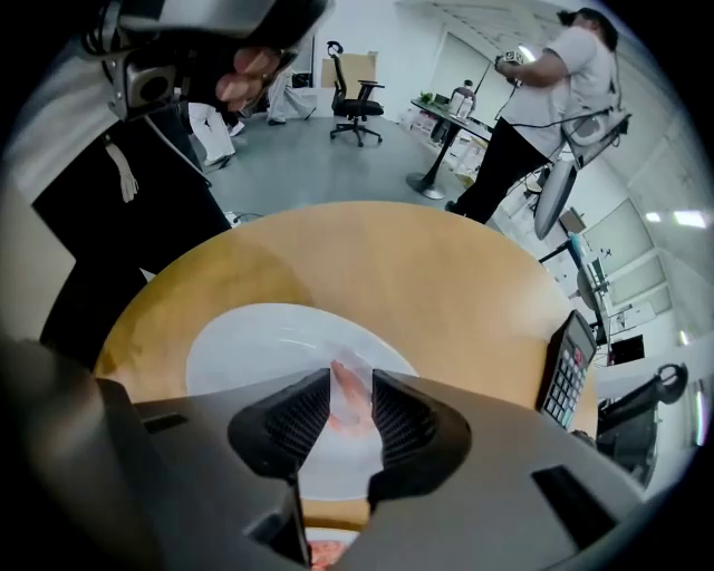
Input: Which of these is closer to the viewer: the point at (351, 400) or pixel (457, 258)?
Output: the point at (351, 400)
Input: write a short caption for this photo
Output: a gripper holds a small pinkish item above a round wooden table while people stand around the room.
Input: Which is further into the scene, pixel (432, 308) or the white plate at (241, 346)?
Output: pixel (432, 308)
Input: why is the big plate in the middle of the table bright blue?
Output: it isn't blue, it's white
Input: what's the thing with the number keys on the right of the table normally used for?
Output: doing sums
